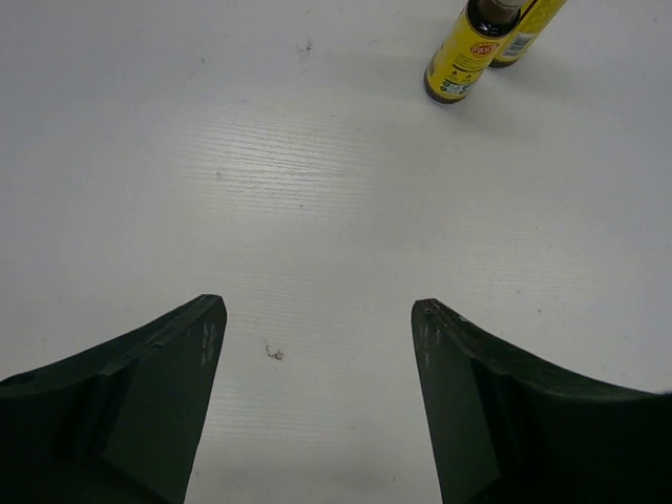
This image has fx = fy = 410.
Input: What's nearer the camera in this picture, pixel column 456, row 204 or pixel column 49, row 432?
Output: pixel column 49, row 432
Input: Along the viewing direction, how far away is pixel column 350, row 256?
Output: 35.5 cm
Input: how much further back is pixel column 96, row 324 compared to pixel column 132, row 422
Output: 25.7 cm
Input: In this photo, does pixel column 65, row 353 lie less than 60 cm from the point the shot was taken from?
Output: yes
Input: how far is pixel column 350, row 256 from pixel column 456, row 204 in real life
Output: 10.6 cm
Input: Pixel column 65, row 353 to pixel column 183, row 108, how far?
Output: 22.9 cm
Input: What's the depth to pixel column 183, row 108?
Output: 35.7 cm
